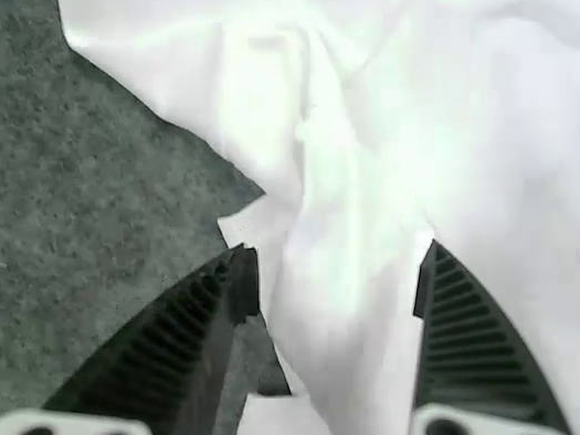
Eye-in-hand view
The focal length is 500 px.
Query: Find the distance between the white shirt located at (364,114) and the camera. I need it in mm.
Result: 177 millimeters, roughly.
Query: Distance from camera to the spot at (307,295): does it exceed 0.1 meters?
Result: yep
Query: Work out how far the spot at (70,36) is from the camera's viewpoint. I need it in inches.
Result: The depth is 6.4 inches.
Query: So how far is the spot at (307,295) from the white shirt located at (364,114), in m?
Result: Somewhere around 0.066 meters.
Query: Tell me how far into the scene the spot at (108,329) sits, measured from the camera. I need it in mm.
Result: About 191 millimeters.
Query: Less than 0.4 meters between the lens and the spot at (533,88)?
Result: yep
